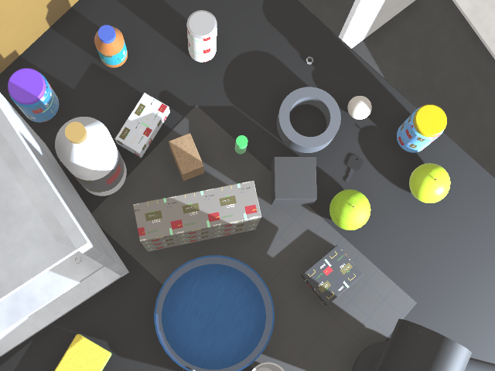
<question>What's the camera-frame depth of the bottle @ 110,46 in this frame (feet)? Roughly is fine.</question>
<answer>5ft</answer>
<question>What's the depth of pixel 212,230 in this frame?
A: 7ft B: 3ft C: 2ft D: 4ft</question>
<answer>D</answer>
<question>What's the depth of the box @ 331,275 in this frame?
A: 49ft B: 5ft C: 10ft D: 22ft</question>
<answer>B</answer>
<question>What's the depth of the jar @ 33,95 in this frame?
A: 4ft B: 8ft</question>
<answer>A</answer>
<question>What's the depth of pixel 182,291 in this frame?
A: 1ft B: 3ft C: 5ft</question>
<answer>C</answer>
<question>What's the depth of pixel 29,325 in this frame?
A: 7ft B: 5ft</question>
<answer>B</answer>
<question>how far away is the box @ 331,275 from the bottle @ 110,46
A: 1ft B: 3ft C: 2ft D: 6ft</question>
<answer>C</answer>
